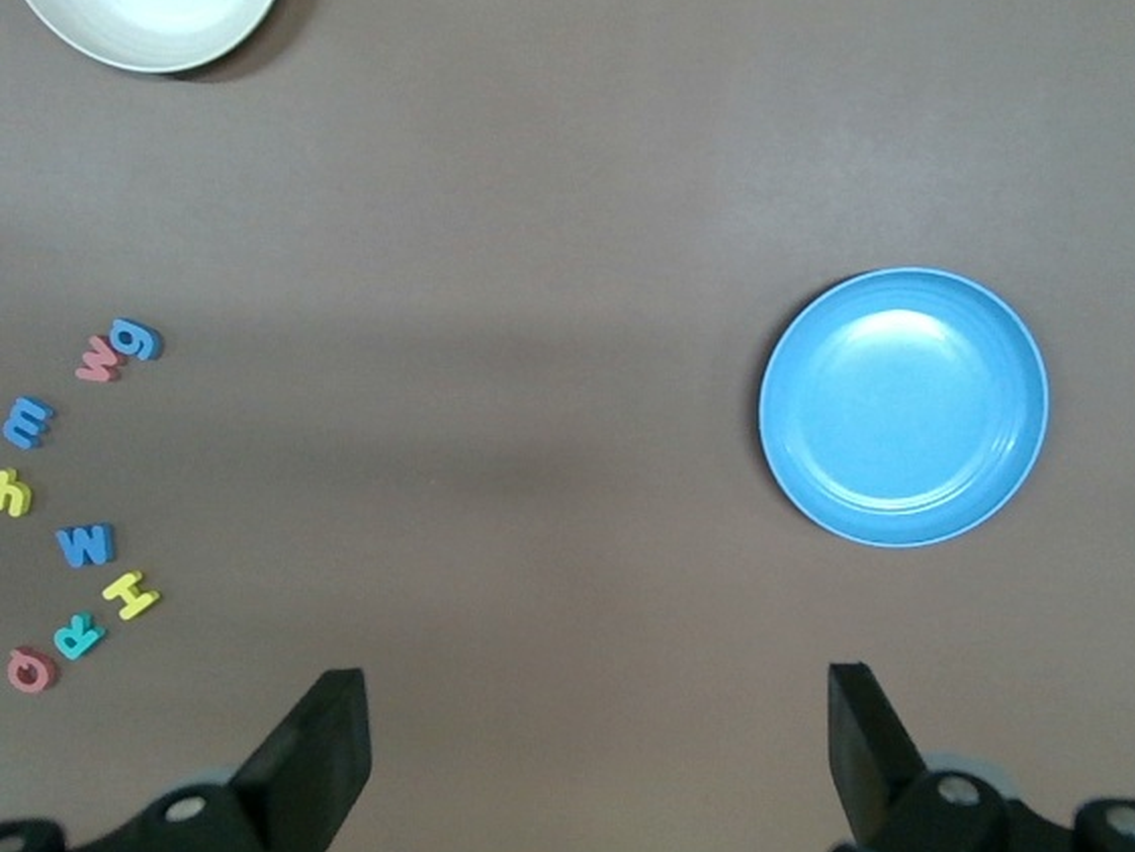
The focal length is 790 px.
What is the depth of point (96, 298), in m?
0.577
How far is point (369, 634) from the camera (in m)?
0.612
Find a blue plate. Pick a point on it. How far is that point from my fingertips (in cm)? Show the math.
Where the fingertips would meet: at (600, 676), depth ≈ 16.4 cm
Blue plate: at (905, 383), depth ≈ 55.2 cm
Forward = object depth - fingertip depth = 55.2 - 16.4 = 38.8 cm
Right of the fingertips ≈ 19.0 cm
Down from the fingertips ≈ -6.6 cm
Distance = sqrt(forward^2 + right^2 + down^2) = sqrt(38.8^2 + 19.0^2 + (-6.6)^2) = 43.7 cm
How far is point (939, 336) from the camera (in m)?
0.546
